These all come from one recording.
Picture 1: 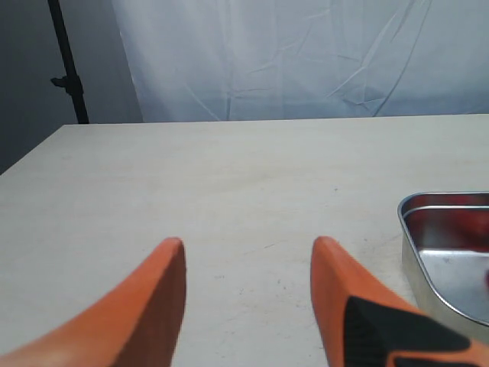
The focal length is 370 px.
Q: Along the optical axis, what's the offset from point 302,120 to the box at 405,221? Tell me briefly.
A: Looks like -32.2 cm.
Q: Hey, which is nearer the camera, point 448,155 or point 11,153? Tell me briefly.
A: Closer: point 448,155
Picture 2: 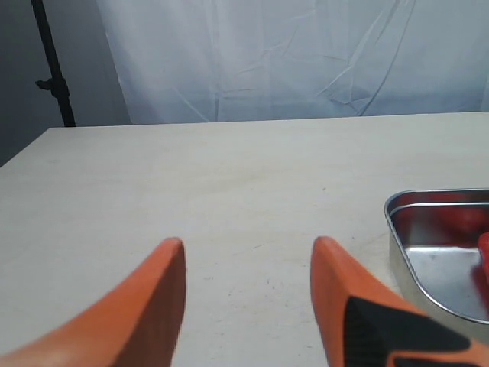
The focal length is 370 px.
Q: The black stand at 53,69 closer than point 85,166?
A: no
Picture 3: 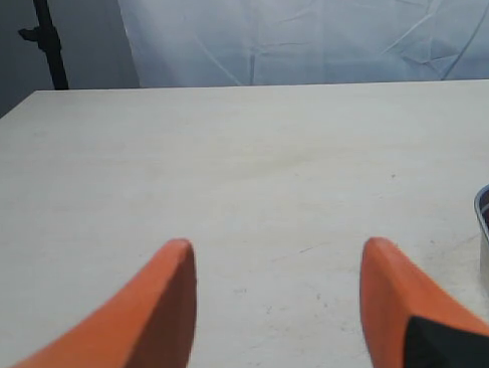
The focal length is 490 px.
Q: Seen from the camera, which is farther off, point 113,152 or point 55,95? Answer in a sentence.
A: Point 55,95 is further.
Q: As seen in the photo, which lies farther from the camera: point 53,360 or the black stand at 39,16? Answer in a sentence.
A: My answer is the black stand at 39,16.
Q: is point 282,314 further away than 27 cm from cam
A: yes
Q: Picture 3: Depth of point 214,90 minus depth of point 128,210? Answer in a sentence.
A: It's 22.2 cm deeper.
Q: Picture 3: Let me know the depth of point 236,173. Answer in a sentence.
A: The camera is 50.6 cm from point 236,173.
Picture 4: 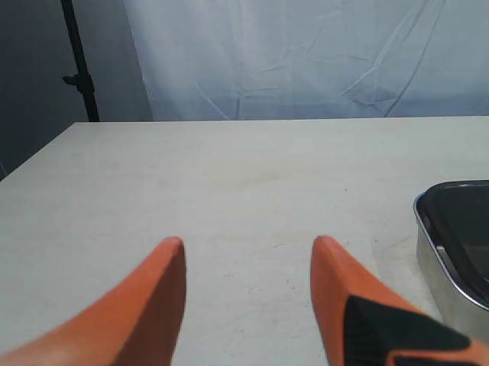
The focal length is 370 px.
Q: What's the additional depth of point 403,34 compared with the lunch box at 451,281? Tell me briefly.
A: Estimated 38.9 cm.
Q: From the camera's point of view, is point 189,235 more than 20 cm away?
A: yes
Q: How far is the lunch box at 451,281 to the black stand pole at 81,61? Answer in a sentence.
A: The distance is about 71.2 cm.
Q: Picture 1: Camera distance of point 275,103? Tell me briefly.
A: 74.4 cm.
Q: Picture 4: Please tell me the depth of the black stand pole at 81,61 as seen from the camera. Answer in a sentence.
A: The black stand pole at 81,61 sits about 73.1 cm away.
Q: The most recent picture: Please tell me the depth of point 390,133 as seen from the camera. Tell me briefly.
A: Looks like 61.7 cm.
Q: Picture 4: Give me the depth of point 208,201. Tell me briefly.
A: Depth: 47.7 cm.
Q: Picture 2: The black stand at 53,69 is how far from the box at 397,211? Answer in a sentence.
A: It comes to 66.2 cm.
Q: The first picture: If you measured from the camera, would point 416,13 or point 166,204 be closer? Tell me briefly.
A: Point 166,204, I think.
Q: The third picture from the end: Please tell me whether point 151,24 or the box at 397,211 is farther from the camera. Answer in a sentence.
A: It would be point 151,24.
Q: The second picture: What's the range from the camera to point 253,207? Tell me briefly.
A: Around 46.2 cm.
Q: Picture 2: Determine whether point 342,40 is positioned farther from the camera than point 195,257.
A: yes
